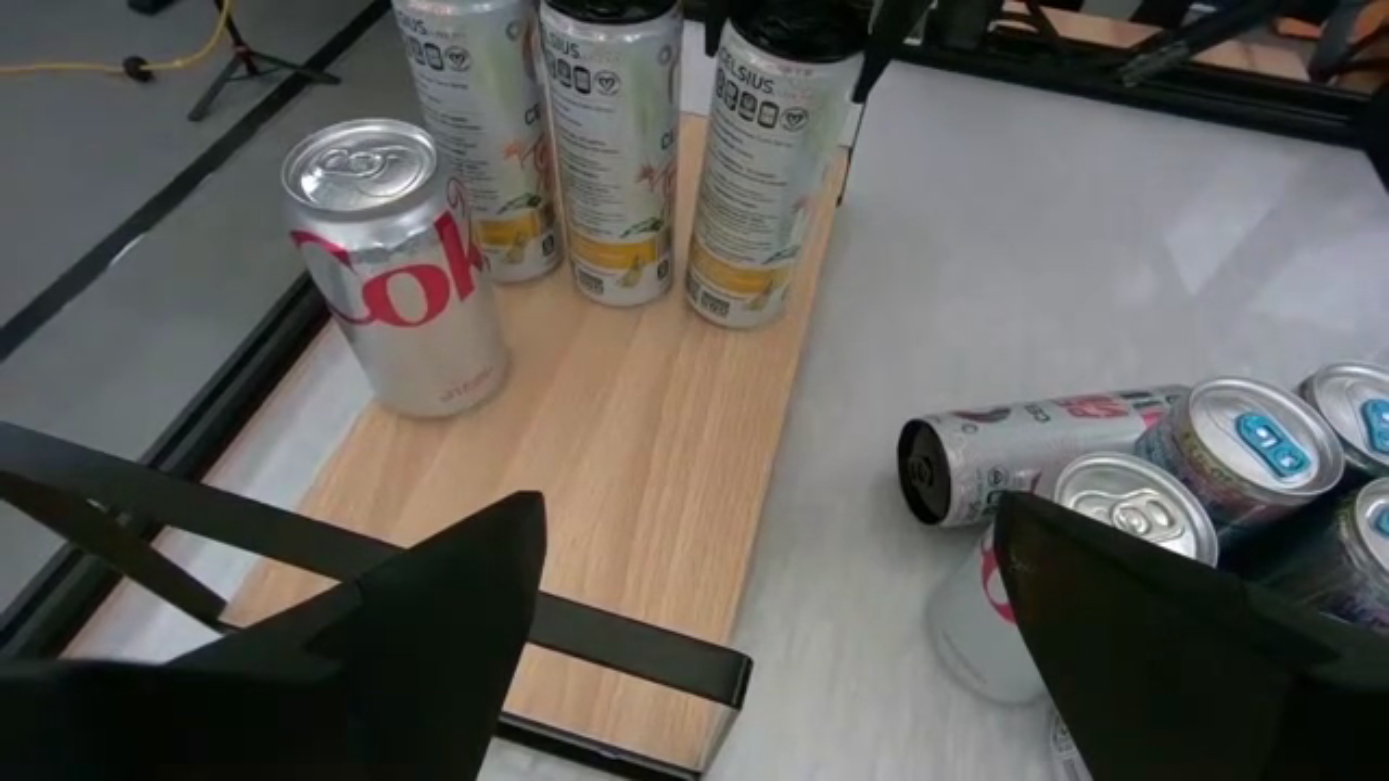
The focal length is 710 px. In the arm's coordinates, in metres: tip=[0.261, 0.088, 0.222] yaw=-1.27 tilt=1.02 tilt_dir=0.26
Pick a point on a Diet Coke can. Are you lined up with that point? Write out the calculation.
Diet Coke can: pixel (404, 261)
Going straight down, the gripper lands at: (700, 759)
Gap right in the image ~ -0.114 m
Gap up in the image ~ 0.145 m
Image right, in the arm's axes = (cos(yaw), sin(yaw)) = (cos(-1.27), sin(-1.27)) = (0.296, -0.955)
Image up, in the arm's axes = (-sin(yaw), cos(yaw)) = (0.955, 0.296)
Move = gap right * image right + gap up * image up = -0.114 * (0.296, -0.955) + 0.145 * (0.955, 0.296) = (0.105, 0.152) m
Goal = tip + move = (0.261, 0.088) + (0.105, 0.152) = (0.366, 0.240) m
Distance to move = sqrt(0.105**2 + 0.152**2) = 0.185 m
Lined up (within 0.02 m)? 0.185 >= 0.02, so no
